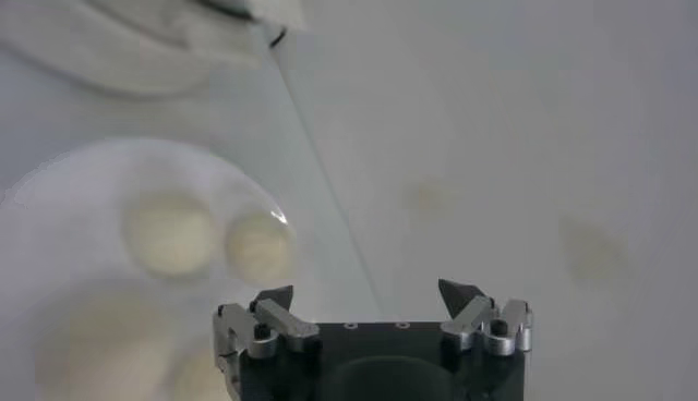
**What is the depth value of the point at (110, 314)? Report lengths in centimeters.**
27.4 cm

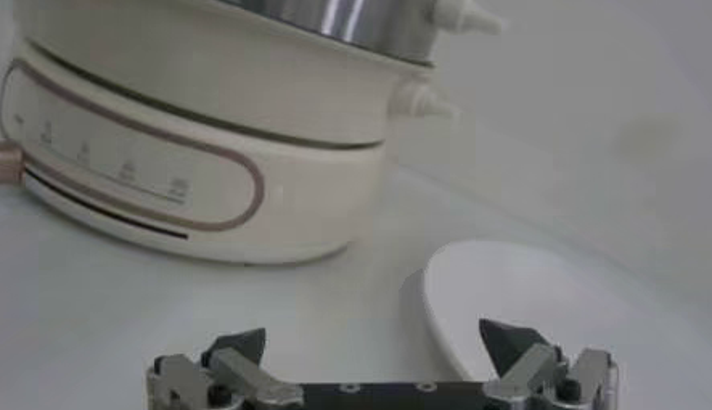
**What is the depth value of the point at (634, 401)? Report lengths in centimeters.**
35.0 cm

